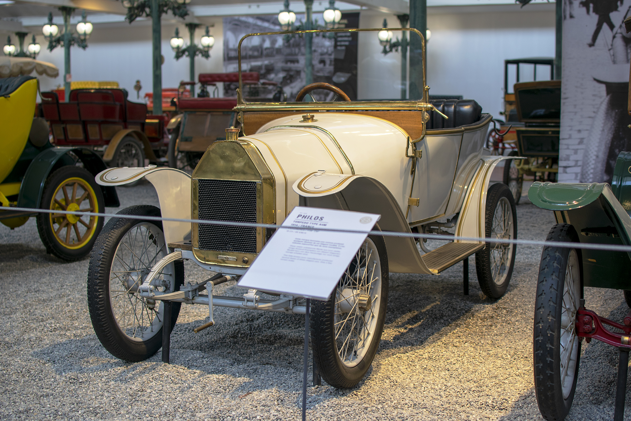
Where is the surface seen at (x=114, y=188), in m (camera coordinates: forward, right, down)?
(4.49, -1.66, -0.18)

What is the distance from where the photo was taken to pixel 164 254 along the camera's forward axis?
2.72 m

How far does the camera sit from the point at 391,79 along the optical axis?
14.4 metres

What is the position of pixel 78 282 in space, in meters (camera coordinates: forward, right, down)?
(3.94, -1.72, 0.52)

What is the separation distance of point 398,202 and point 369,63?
41.2 ft

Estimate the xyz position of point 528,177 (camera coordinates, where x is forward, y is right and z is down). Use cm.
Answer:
(1077, 422, -65)

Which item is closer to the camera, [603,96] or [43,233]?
[43,233]

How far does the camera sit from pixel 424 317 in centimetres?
317

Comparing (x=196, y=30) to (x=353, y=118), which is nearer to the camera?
(x=353, y=118)

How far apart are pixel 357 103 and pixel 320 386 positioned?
1.58 meters

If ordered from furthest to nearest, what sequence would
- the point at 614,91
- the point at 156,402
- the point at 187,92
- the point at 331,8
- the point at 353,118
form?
the point at 187,92 → the point at 331,8 → the point at 614,91 → the point at 353,118 → the point at 156,402

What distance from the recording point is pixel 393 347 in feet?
8.91

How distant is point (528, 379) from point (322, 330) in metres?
0.99

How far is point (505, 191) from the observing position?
362cm

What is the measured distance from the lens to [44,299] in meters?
3.54

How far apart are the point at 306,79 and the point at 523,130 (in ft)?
21.7

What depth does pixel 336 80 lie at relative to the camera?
1510cm

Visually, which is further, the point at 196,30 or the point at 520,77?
the point at 196,30

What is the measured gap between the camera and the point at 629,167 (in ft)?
8.60

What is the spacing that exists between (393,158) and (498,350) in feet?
3.53

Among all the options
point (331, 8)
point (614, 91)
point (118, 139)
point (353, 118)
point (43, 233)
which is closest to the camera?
point (353, 118)

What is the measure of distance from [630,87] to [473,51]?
1374cm

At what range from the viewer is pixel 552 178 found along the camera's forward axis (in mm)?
7664
